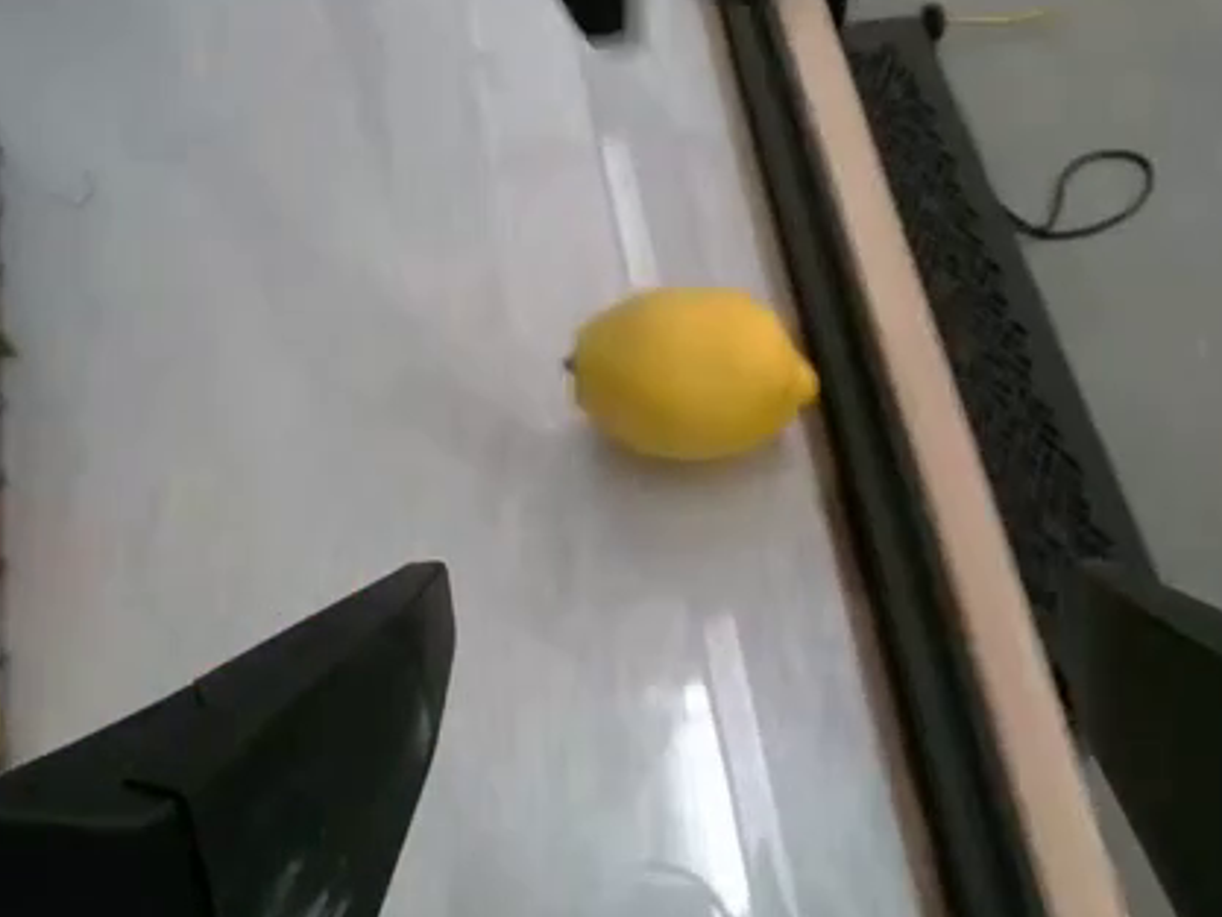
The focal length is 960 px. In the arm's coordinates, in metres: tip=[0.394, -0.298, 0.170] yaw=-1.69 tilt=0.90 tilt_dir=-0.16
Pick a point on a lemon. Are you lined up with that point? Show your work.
Lemon: pixel (693, 376)
Spot straight below the gripper: (669, 837)
Gap right in the picture: about 0.003 m
Gap up in the picture: about 0.112 m
Picture right, in the arm's axes = (cos(yaw), sin(yaw)) = (cos(-1.69), sin(-1.69)) = (-0.119, -0.993)
Picture up, in the arm's axes = (-sin(yaw), cos(yaw)) = (0.993, -0.119)
Move = gap right * picture right + gap up * picture up = 0.003 * (-0.119, -0.993) + 0.112 * (0.993, -0.119) = (0.111, -0.016) m
Target = tip + move = (0.394, -0.298) + (0.111, -0.016) = (0.505, -0.314) m
Length of the move = sqrt(0.111^2 + (-0.016)^2) = 0.112 m
Lined up (within 0.02 m)? 0.112 >= 0.02, so no
